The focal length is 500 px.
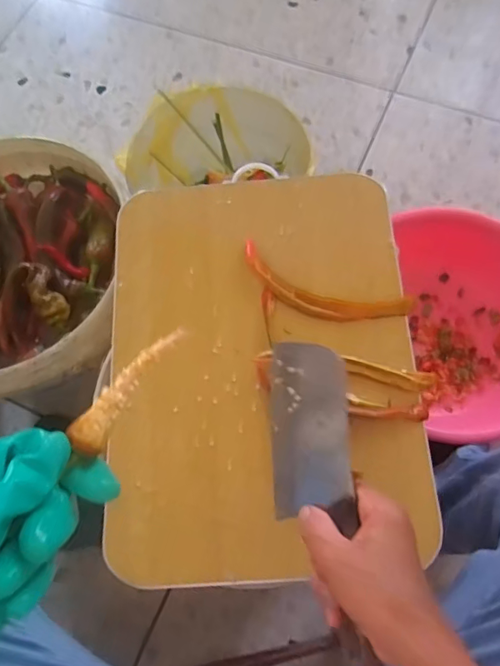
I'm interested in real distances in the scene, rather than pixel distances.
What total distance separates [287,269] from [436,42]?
883 mm

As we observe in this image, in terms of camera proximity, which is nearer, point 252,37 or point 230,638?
point 230,638

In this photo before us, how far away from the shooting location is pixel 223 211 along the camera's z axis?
536 millimetres

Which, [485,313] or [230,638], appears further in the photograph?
[485,313]

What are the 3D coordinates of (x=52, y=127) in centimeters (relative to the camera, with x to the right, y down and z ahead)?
(-41.1, -42.6, 103.2)

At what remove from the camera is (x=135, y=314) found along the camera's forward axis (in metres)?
0.51

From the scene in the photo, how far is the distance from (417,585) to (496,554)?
0.15 metres

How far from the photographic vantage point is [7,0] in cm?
115.2

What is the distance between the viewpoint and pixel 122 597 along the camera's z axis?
2.434 feet

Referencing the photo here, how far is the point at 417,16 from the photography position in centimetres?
109.8

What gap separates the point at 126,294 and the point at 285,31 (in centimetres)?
90.4

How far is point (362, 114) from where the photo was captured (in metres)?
1.00

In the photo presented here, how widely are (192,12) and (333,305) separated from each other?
1.00 meters

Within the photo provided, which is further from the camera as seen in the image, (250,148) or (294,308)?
(250,148)

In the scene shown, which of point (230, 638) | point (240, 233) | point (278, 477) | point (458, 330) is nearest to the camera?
point (278, 477)

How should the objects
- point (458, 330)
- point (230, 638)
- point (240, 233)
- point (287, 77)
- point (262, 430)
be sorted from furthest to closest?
point (287, 77)
point (458, 330)
point (230, 638)
point (240, 233)
point (262, 430)

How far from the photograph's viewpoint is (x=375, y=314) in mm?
482

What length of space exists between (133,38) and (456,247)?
84.3 centimetres

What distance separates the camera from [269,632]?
0.73 metres

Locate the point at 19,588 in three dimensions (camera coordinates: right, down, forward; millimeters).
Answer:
(-120, 133, 258)

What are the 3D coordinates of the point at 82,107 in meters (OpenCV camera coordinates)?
(-0.356, -0.478, 1.055)

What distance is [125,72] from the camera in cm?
108.4

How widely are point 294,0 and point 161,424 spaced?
1100 millimetres
